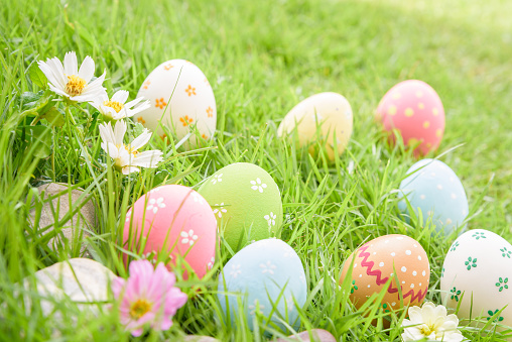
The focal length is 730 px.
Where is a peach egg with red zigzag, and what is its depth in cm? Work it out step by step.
Location: (386, 268)
Edge pixels: (342, 274), (429, 268)
Size in pixels = sqrt((429 - 342)^2 + (274 - 268)^2) = 87 px
Actual size ≈ 4.8 cm
Depth = focal length * actual size / size in pixels = 730 * 4.8 / 87 = 40.3 cm
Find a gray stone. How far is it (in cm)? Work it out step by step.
Location: (74, 283)
Edge pixels: (25, 288), (111, 281)
Size in pixels = sqrt((111 - 25)^2 + (288 - 281)^2) = 86 px
Actual size ≈ 3.9 cm
Depth = focal length * actual size / size in pixels = 730 * 3.9 / 86 = 33.1 cm
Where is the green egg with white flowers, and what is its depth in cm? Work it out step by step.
Location: (244, 203)
Edge pixels: (225, 166), (262, 238)
Size in pixels = sqrt((262 - 225)^2 + (238 - 166)^2) = 81 px
Actual size ≈ 4.5 cm
Depth = focal length * actual size / size in pixels = 730 * 4.5 / 81 = 40.6 cm
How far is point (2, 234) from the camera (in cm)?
33.7
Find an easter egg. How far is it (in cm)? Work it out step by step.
Location: (173, 226)
Edge pixels: (130, 209), (215, 243)
Size in pixels = sqrt((215 - 130)^2 + (243 - 209)^2) = 92 px
Actual size ≈ 4.6 cm
Depth = focal length * actual size / size in pixels = 730 * 4.6 / 92 = 36.5 cm
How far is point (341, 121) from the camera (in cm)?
52.8
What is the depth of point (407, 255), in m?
0.402
